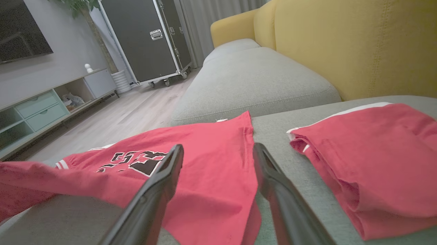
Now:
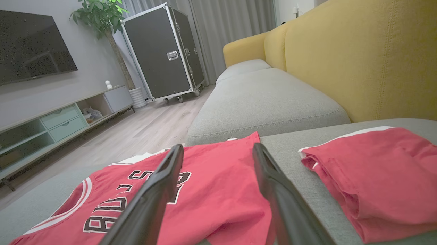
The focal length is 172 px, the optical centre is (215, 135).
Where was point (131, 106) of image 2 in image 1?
[115, 91]
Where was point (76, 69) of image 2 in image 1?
[51, 52]
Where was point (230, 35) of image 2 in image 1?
[217, 13]
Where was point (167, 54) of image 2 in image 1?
[150, 33]
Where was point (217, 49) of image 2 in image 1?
[204, 28]
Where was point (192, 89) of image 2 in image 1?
[178, 71]
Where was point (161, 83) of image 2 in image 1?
[146, 66]
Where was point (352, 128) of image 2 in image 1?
[346, 106]
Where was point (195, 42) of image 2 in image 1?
[181, 21]
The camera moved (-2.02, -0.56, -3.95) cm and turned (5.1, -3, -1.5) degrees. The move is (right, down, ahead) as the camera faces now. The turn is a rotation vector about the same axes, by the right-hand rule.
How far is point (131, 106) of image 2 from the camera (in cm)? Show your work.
In image 1: (115, 91)
Lens distortion: small
Corrected for the turn = (115, 91) rotated by (-5.1, 3, 1.5) degrees = (129, 106)
Parallax in x = 129 - 131 = -2 px, too small to triangulate
Depth by eye ≈ 295.6 cm
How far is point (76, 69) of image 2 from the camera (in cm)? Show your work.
In image 1: (51, 52)
Lens distortion: too large to triangulate
Depth by eye ≈ 228.9 cm
